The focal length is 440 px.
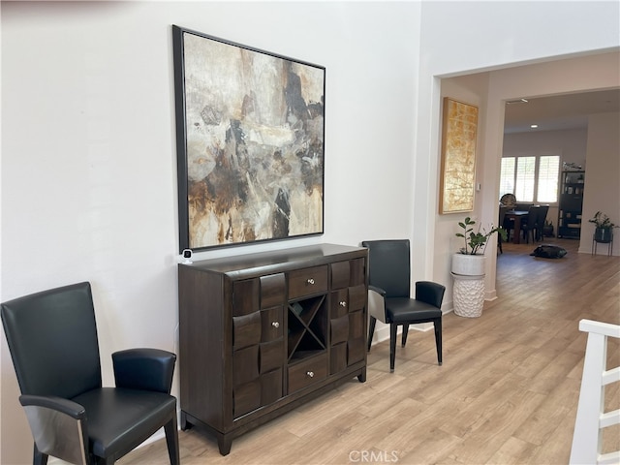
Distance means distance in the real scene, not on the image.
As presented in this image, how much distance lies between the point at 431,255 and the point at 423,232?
0.30 metres

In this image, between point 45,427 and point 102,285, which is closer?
point 45,427

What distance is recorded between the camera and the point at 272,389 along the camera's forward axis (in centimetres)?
254

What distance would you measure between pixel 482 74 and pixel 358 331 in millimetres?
3704

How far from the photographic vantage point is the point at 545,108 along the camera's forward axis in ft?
25.4

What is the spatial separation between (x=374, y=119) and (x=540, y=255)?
255 inches

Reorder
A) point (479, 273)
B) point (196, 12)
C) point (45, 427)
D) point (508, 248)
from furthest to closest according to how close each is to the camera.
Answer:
point (508, 248)
point (479, 273)
point (196, 12)
point (45, 427)

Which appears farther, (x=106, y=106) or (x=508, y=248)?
(x=508, y=248)

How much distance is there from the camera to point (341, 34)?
3.43 m

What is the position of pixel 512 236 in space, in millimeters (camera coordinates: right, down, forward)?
(4922, 106, 10727)

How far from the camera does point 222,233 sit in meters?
2.71

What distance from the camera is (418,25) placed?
411 centimetres

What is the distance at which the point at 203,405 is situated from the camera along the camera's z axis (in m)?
2.41

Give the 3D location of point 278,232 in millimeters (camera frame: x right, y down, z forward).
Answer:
(-218, 3, 3059)

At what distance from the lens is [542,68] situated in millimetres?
5090

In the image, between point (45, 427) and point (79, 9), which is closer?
point (45, 427)

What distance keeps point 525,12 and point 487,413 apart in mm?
2992

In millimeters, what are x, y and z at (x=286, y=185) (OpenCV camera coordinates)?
(-165, -327, 3078)

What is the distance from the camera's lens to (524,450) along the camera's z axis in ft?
7.83

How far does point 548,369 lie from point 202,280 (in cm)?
279

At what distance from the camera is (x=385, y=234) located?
4.03 metres

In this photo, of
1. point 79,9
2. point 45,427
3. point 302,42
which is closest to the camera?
point 45,427

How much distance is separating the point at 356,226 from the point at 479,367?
58.4 inches
